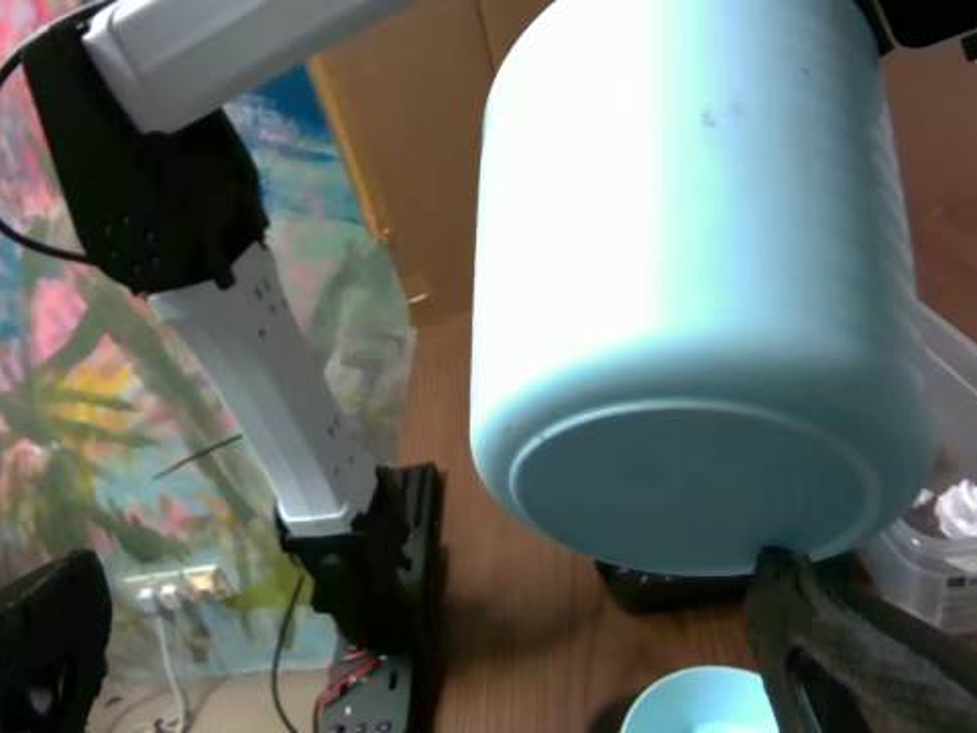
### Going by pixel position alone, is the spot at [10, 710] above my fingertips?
No.

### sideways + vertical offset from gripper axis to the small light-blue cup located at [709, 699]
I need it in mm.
Move the gripper 185 millimeters to the right and 295 millimeters down.

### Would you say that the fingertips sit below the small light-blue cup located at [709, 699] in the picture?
No.

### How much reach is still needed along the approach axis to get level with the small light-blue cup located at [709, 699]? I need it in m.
Looks like 0.219 meters.

